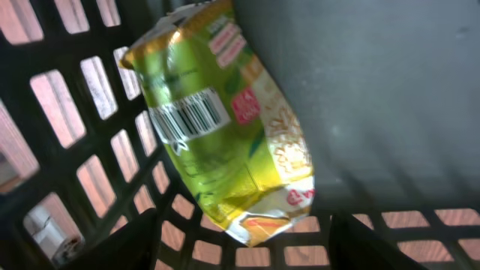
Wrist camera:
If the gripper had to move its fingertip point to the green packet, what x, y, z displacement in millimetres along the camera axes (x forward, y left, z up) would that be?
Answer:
[13, 6, 40]
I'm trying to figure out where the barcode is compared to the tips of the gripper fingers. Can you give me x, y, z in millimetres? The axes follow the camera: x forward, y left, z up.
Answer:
[6, 20, 41]
